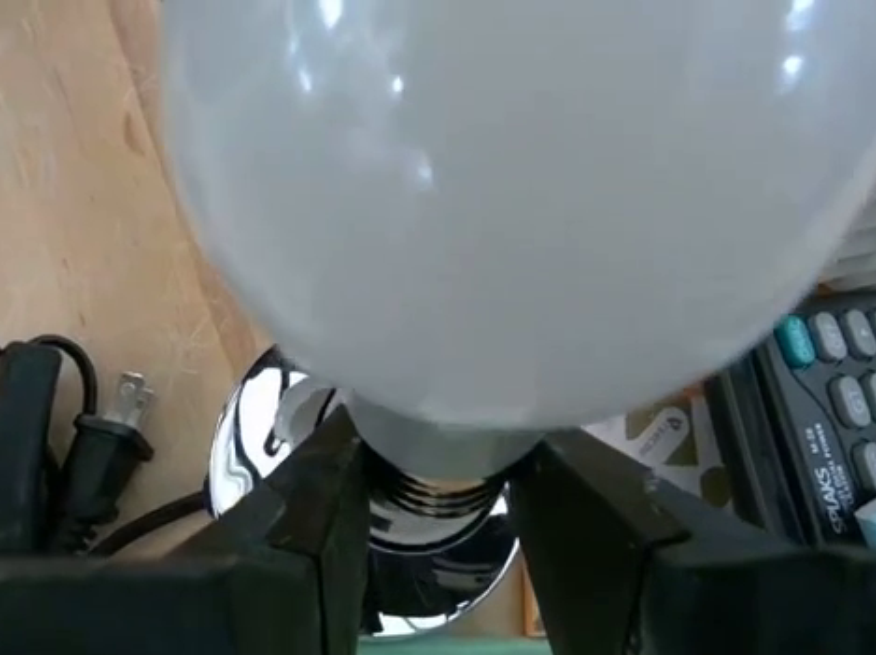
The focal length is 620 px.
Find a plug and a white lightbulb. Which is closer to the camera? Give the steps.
Plug: pixel (109, 450), depth: about 17.0 cm
White lightbulb: pixel (520, 239), depth: about 4.9 cm
Compare the depths: 4.9 < 17.0
Answer: white lightbulb
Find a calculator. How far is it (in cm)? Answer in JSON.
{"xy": [847, 402], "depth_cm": 19.3}
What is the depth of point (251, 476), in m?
0.167
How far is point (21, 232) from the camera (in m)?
0.202
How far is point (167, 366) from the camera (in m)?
0.196
